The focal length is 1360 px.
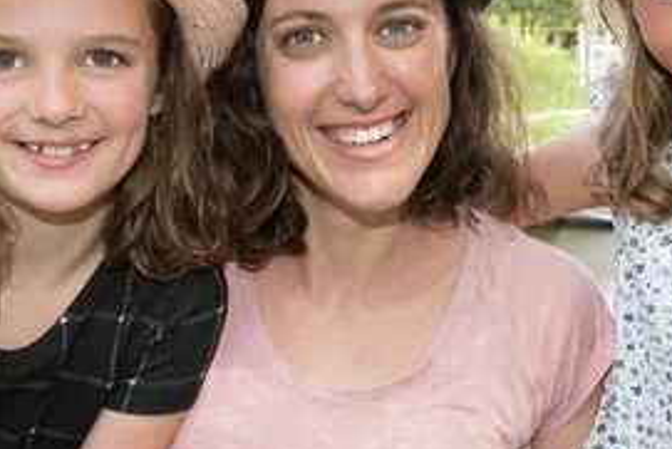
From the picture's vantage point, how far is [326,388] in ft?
6.79

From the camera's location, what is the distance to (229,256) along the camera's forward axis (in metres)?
2.18

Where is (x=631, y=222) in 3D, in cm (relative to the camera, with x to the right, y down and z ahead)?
(50, 0, 229)

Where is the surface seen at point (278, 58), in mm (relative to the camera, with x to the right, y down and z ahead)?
(-86, -252, 2062)

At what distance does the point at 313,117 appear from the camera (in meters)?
2.04

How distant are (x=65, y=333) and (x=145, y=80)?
15.6 inches

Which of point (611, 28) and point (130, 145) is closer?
point (130, 145)

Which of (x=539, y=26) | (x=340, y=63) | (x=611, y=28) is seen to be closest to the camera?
(x=340, y=63)

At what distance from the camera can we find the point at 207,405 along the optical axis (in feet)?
6.83

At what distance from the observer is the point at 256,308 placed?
85.2 inches

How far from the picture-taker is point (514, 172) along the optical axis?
2300 millimetres

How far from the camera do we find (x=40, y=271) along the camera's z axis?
211 centimetres

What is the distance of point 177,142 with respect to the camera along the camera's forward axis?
2142 mm

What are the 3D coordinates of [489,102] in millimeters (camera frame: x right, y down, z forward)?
(263, -208, 2328)

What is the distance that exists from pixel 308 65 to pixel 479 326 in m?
0.48

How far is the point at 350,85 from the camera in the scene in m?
1.97

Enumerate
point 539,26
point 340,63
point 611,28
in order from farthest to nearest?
point 539,26 > point 611,28 > point 340,63

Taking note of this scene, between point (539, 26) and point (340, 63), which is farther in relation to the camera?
point (539, 26)

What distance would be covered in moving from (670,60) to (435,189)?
43 centimetres

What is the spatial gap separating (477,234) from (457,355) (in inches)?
9.6

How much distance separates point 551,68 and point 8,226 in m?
16.6

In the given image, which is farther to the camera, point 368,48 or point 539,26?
point 539,26

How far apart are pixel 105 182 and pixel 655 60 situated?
97 cm
